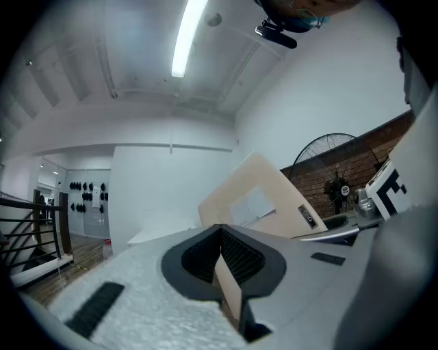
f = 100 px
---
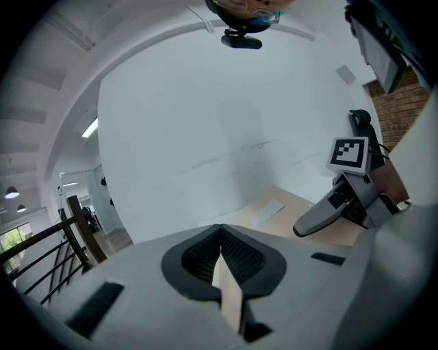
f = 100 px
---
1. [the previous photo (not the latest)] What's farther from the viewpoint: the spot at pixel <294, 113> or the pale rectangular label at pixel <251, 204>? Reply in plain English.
Between the pale rectangular label at pixel <251, 204> and the spot at pixel <294, 113>, the one that lies farther from the camera is the spot at pixel <294, 113>.
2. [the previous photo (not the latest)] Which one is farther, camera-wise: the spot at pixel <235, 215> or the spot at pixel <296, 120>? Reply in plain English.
Looking at the spot at pixel <235, 215> and the spot at pixel <296, 120>, the one further back is the spot at pixel <296, 120>.
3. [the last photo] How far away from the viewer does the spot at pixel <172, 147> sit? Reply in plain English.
Relative to the camera, the spot at pixel <172, 147> sits at a depth of 47cm.
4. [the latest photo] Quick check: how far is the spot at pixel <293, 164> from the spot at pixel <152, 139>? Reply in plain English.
From the spot at pixel <293, 164> to the spot at pixel <152, 139> it is 77cm.
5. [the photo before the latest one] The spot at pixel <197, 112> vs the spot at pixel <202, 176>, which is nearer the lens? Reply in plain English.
Of the spot at pixel <197, 112> and the spot at pixel <202, 176>, the lower depth value goes to the spot at pixel <202, 176>.
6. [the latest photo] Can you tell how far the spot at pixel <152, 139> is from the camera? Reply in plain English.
The distance between the camera and the spot at pixel <152, 139> comes out to 47cm.
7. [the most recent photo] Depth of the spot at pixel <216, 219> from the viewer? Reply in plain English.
The spot at pixel <216, 219> sits 52cm from the camera.
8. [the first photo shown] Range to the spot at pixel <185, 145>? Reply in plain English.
Seen from the camera, the spot at pixel <185, 145> lies at a depth of 176cm.
